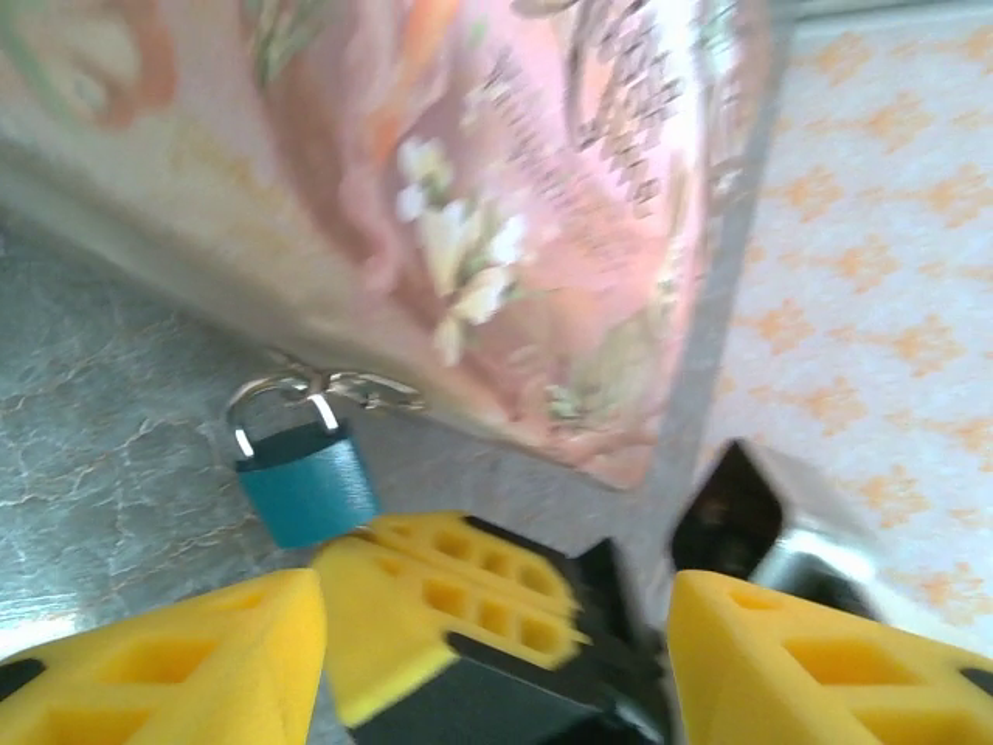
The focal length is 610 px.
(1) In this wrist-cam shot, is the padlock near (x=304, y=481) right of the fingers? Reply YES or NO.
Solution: NO.
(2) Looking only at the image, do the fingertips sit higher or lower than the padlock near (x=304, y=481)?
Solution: Lower.
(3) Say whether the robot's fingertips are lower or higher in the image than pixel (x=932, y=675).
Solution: Higher.
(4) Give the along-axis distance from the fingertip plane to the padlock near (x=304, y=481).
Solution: 3.2 cm.
